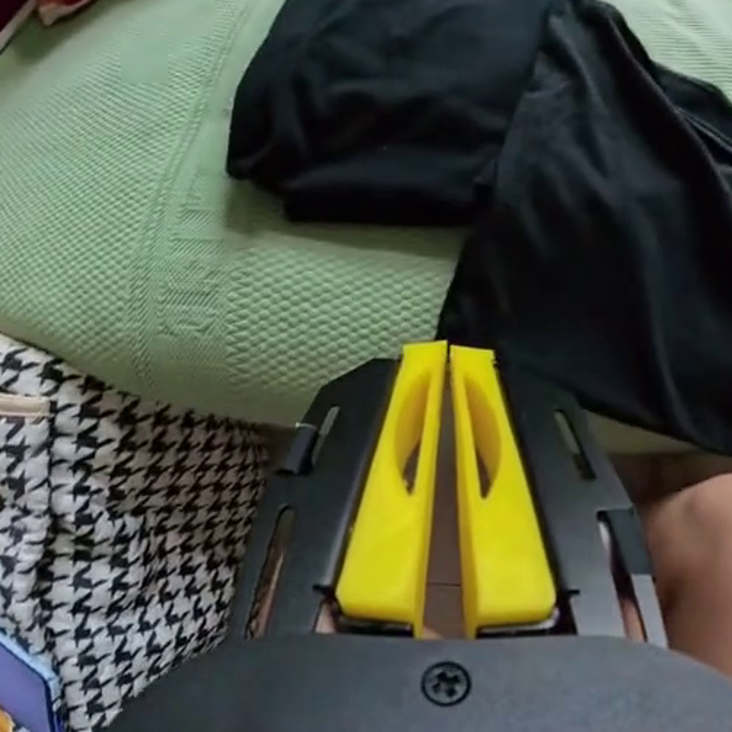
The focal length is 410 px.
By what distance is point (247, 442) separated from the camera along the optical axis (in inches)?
23.89

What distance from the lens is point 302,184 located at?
30.2 cm

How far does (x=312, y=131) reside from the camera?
29.6 centimetres

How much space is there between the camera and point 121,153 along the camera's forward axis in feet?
1.142

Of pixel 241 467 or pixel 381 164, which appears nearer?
pixel 381 164

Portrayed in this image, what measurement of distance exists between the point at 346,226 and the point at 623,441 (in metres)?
0.304

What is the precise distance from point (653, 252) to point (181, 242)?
397 millimetres

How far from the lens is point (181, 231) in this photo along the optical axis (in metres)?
0.324

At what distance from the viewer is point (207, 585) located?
0.507 m

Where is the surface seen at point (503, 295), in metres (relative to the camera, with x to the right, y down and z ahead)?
(0.100, -0.053, 0.289)

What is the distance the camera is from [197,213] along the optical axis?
32.7cm

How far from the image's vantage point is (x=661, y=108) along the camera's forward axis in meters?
0.276

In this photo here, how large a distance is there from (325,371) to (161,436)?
9.44 inches

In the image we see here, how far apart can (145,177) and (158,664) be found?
0.510m

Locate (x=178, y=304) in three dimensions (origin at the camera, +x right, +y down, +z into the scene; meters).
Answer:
(-0.152, -0.049, 0.318)

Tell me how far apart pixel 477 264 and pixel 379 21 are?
254 mm

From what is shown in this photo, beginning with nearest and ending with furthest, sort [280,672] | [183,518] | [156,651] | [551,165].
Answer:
[280,672], [551,165], [156,651], [183,518]

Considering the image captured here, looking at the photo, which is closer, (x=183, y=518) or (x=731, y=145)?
(x=731, y=145)

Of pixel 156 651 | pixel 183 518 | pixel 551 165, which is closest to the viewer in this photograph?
pixel 551 165

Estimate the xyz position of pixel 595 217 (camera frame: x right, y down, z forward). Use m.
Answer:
(0.179, -0.122, 0.282)

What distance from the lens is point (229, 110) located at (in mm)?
352

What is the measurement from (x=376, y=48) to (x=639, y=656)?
1.352ft
